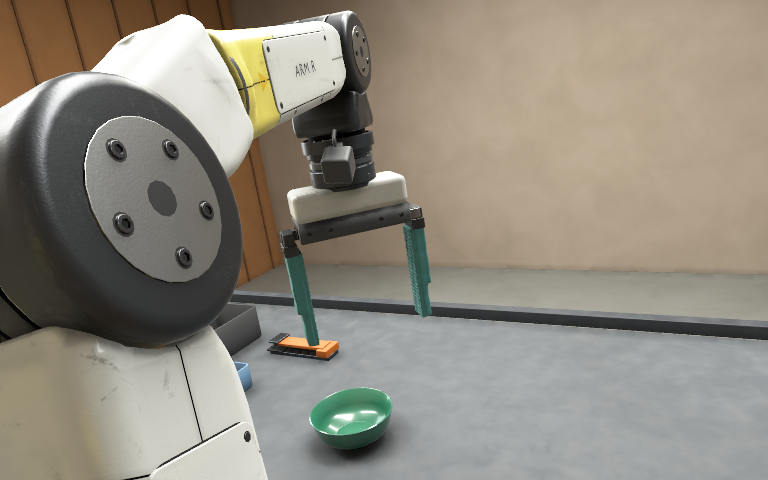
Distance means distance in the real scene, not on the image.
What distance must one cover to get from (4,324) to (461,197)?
436.8cm

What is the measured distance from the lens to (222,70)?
0.289m

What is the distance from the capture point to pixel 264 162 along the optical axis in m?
5.320

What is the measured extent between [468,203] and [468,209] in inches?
1.93

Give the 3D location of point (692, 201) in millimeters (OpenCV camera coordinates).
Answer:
(2022, -252, 3698)

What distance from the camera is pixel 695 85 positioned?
349.8 cm

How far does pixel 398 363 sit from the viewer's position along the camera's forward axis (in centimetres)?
126.9

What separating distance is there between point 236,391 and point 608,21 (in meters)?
3.988

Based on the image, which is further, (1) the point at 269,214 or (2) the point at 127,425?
(1) the point at 269,214

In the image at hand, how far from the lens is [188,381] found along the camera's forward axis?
0.205m

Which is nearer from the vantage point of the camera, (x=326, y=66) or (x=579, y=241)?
(x=326, y=66)

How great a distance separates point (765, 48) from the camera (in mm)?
3280

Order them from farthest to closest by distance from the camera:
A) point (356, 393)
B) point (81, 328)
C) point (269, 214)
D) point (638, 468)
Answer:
point (269, 214) → point (356, 393) → point (638, 468) → point (81, 328)

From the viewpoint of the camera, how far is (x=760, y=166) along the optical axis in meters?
3.463

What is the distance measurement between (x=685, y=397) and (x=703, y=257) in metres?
3.212

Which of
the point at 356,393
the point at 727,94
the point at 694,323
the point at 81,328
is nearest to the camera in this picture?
the point at 81,328

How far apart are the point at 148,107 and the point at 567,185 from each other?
409.9 centimetres

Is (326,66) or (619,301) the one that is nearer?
(326,66)

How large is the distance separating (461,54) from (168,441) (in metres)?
4.241

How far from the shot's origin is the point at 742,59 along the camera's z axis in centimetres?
334.7

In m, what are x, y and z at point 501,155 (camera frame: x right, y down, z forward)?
(0.878, -0.631, 4.215)

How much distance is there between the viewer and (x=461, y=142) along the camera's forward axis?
14.218ft

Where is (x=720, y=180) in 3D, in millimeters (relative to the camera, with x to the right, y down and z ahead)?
(2139, -378, 3587)
